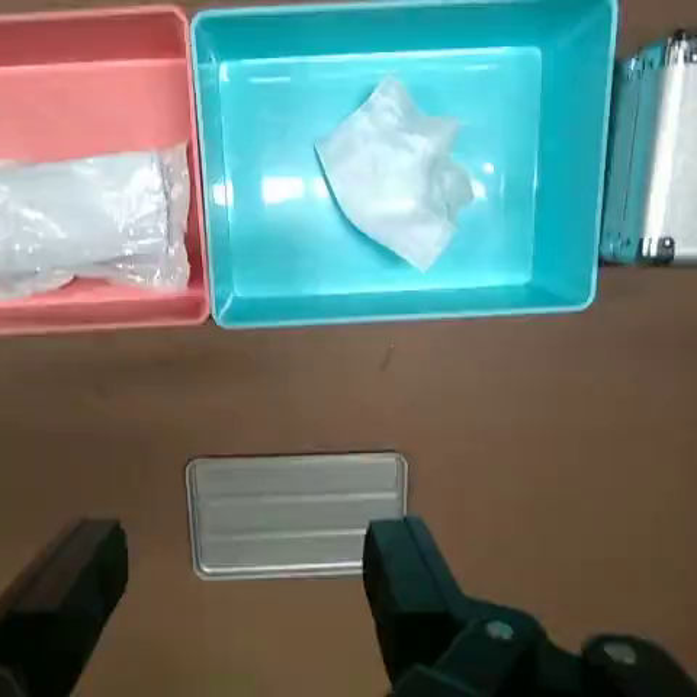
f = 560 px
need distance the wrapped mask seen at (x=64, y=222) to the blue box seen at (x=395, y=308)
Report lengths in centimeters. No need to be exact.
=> The blue box seen at (x=395, y=308) lies at a distance from the wrapped mask seen at (x=64, y=222) of about 32 cm.
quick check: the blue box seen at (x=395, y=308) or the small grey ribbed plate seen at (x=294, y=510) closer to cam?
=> Of the blue box seen at (x=395, y=308) and the small grey ribbed plate seen at (x=294, y=510), the camera is closer to the blue box.
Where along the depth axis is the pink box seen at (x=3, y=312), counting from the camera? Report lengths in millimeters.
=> Looking through the camera, the pink box seen at (x=3, y=312) is about 546 mm away.
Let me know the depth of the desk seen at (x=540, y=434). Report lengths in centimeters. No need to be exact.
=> The estimated depth of the desk seen at (x=540, y=434) from the camera is 60 cm.
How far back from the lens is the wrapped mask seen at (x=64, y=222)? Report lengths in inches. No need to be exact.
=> Along the camera's viewing axis, the wrapped mask seen at (x=64, y=222) is 21 in out.
